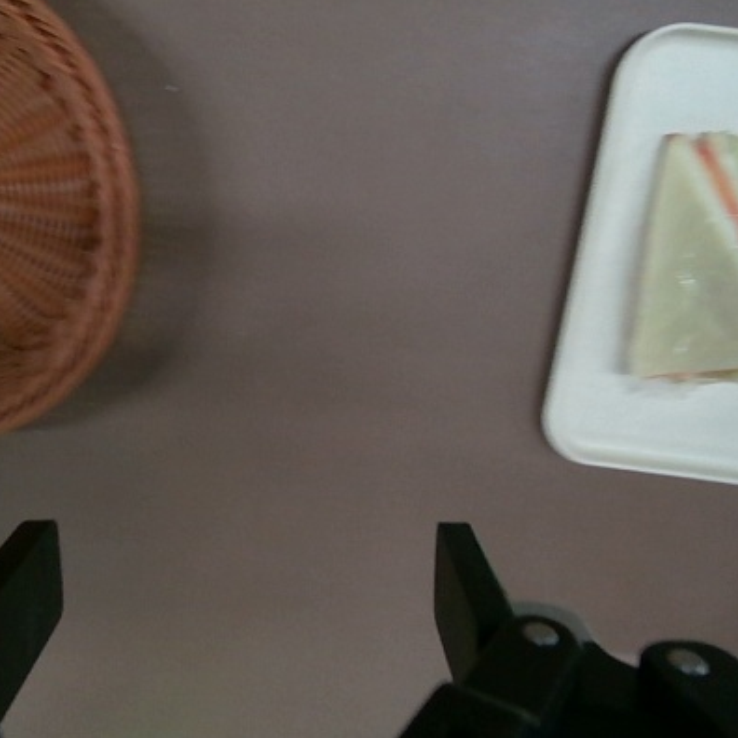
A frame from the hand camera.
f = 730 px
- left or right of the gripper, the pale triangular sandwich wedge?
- right
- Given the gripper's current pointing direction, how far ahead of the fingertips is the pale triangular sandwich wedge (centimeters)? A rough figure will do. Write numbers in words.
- twenty-five centimetres
